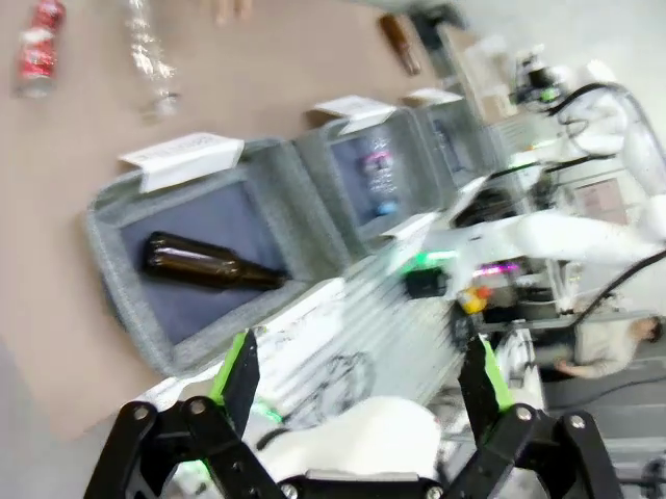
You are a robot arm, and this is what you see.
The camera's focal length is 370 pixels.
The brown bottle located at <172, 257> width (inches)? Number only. 2.1
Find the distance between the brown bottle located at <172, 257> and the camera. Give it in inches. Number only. 16.9
